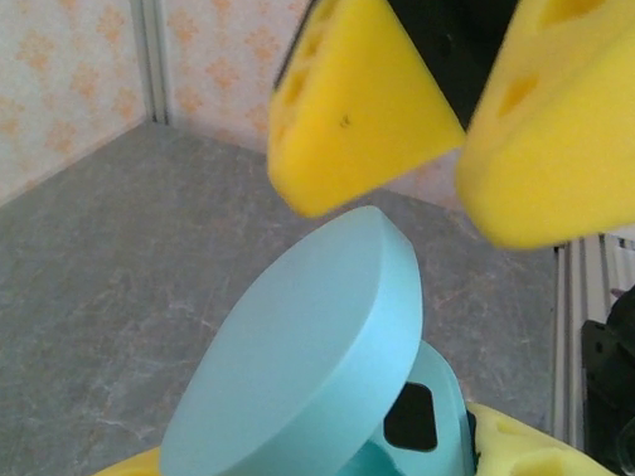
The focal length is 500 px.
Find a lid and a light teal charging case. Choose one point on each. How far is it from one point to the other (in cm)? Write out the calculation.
Lid: at (303, 372), depth ≈ 5.4 cm
Light teal charging case: at (319, 441), depth ≈ 4.9 cm
Difference across the image ≈ 0.6 cm
Depth difference = 5.4 − 4.9 = 0.5 cm
Straight-line distance = √(difference across the image² + depth difference²) = √(0.6² + 0.5²) = 0.8 cm
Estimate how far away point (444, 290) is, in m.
0.614
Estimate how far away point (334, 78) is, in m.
0.120
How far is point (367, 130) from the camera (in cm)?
12.7
